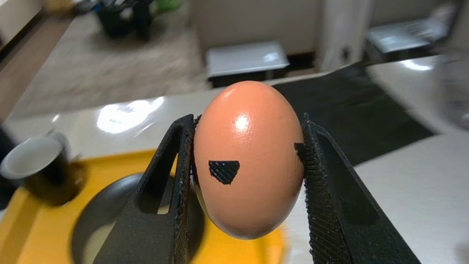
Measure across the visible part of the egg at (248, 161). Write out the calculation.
True span ~ 5.7 cm
Edges: (248, 81), (248, 239)
Span in pixels = 239 - 81 = 158 px
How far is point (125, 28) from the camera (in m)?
3.042
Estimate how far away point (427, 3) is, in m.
1.949
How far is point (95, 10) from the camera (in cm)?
277.1
